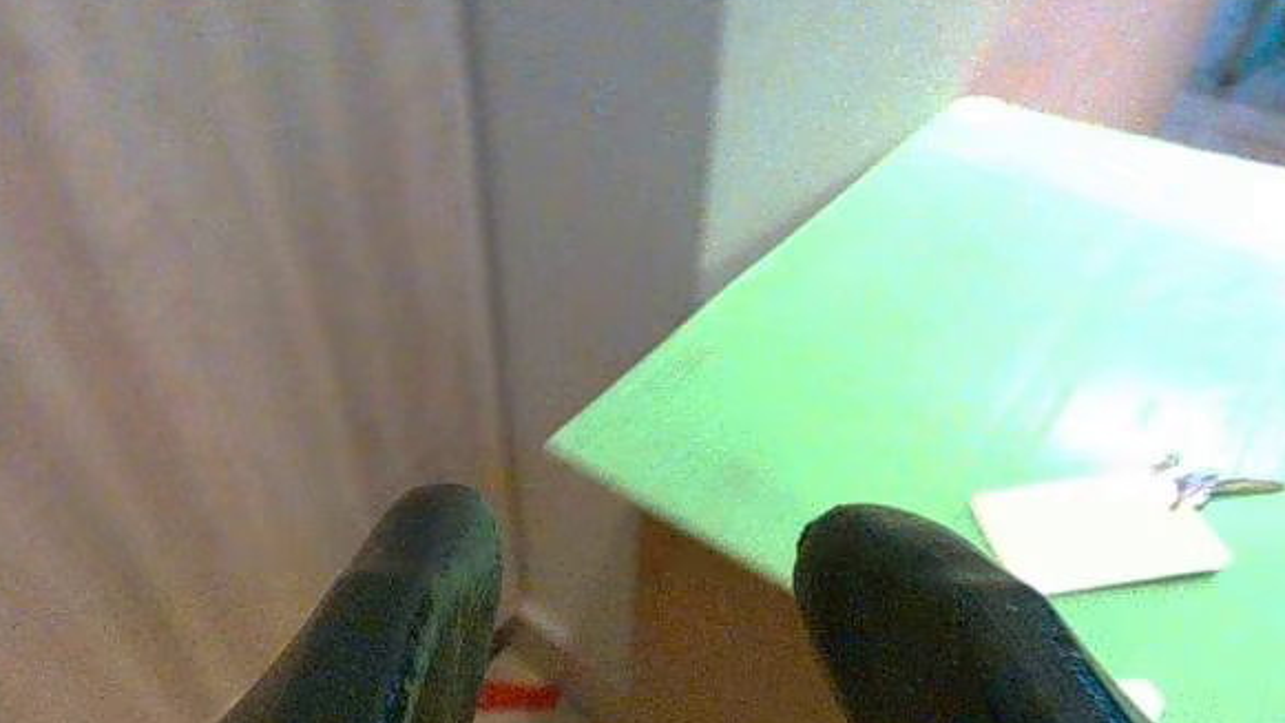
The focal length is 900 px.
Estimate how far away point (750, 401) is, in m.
0.419
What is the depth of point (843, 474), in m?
0.384
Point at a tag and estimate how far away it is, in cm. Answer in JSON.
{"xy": [1095, 529], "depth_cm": 35.3}
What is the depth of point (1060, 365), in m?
0.430
